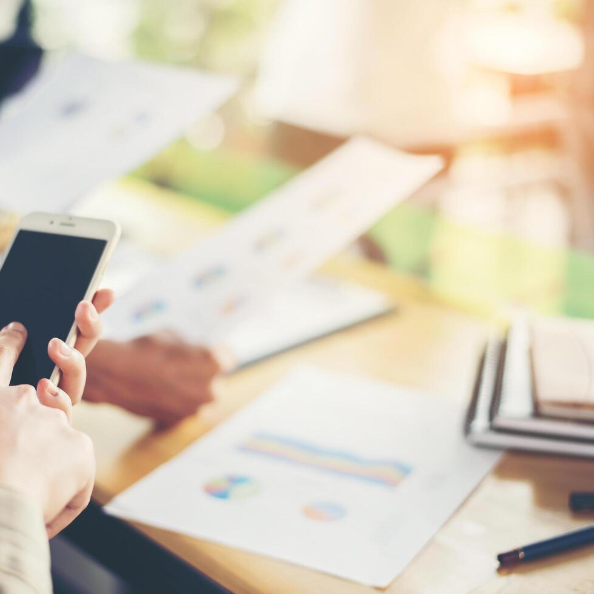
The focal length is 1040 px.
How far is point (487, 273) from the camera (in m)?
1.086
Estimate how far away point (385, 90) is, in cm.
106.0
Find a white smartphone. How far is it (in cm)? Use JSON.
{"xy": [39, 293], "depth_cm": 67.5}
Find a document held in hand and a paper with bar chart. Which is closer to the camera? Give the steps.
Document held in hand: pixel (83, 130), depth ≈ 96.7 cm
Paper with bar chart: pixel (319, 476), depth ≈ 75.0 cm
Depths: 75.0 < 96.7
Closer to the camera: paper with bar chart
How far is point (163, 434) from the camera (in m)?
0.814
